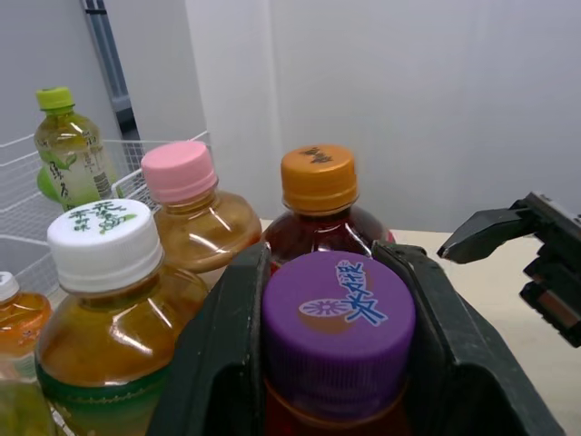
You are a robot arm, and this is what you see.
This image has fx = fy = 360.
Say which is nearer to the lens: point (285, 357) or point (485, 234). Point (285, 357).
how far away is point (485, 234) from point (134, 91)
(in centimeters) Approximately 70.1 cm.
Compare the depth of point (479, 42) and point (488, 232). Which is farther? Point (479, 42).
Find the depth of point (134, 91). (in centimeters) Approximately 68.9 cm.
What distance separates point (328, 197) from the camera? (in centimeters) Approximately 12.1 cm.
